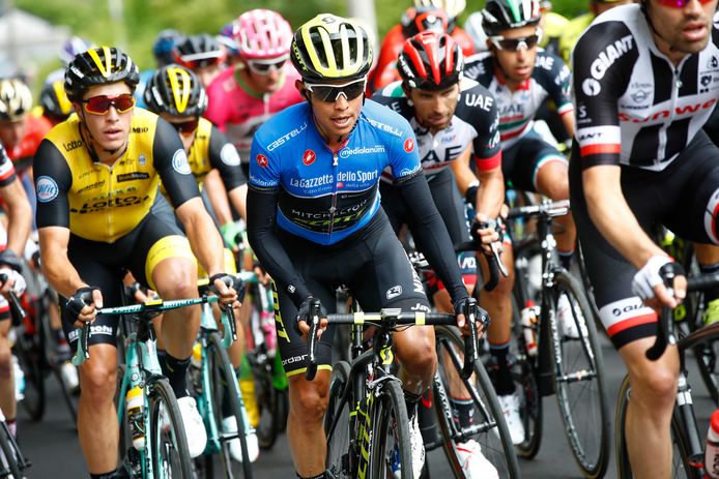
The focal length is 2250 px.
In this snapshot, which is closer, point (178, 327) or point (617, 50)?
point (617, 50)

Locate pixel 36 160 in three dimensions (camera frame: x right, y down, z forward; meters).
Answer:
(-1.67, -0.41, 11.66)

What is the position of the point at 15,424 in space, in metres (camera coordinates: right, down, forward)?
(-2.25, 1.21, 14.70)

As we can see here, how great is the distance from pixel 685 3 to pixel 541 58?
7206 millimetres

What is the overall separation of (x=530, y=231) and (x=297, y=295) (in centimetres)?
880

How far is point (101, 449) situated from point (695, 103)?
4.10m

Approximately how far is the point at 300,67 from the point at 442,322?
4.74ft

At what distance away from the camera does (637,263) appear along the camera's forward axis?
7.89m

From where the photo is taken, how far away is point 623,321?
28.0 feet

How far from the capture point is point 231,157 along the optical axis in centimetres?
1470

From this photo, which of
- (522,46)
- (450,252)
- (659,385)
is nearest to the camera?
(659,385)

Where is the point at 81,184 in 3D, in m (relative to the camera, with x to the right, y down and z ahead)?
(-1.46, -0.29, 11.85)

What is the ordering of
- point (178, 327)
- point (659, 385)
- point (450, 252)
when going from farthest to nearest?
point (178, 327)
point (450, 252)
point (659, 385)

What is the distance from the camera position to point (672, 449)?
8.53 meters

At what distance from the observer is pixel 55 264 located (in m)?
11.2

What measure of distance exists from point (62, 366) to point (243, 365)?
128 inches

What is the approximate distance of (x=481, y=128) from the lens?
12984 mm

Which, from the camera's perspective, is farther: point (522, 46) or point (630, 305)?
point (522, 46)

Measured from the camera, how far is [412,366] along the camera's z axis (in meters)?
10.2

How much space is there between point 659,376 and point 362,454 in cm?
196

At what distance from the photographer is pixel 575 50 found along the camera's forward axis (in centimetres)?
857

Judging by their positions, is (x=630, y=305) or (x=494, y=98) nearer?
(x=630, y=305)

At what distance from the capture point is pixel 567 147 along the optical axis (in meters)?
16.7
